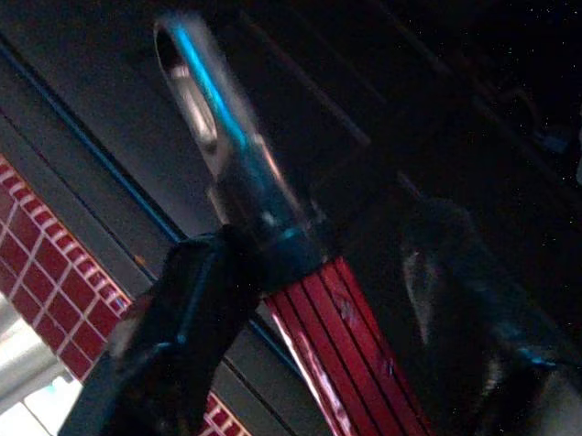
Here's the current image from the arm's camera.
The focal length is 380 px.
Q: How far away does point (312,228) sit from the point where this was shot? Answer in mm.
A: 78 millimeters
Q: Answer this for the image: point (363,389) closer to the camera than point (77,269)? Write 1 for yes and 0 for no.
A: 1
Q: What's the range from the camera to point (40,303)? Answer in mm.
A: 524 millimeters
